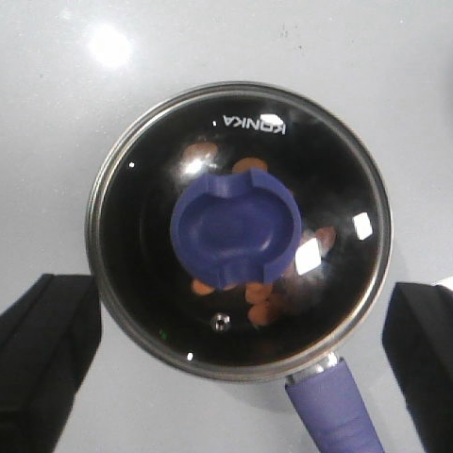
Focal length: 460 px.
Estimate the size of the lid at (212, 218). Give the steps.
True span ≈ 17.3 cm
Opposite edges: (104, 164), (374, 299)
Span in the image = √((374 - 104)² + (299 - 164)²) = 302 px
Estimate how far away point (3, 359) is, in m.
0.07
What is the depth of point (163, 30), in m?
0.36
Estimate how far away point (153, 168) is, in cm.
26.9
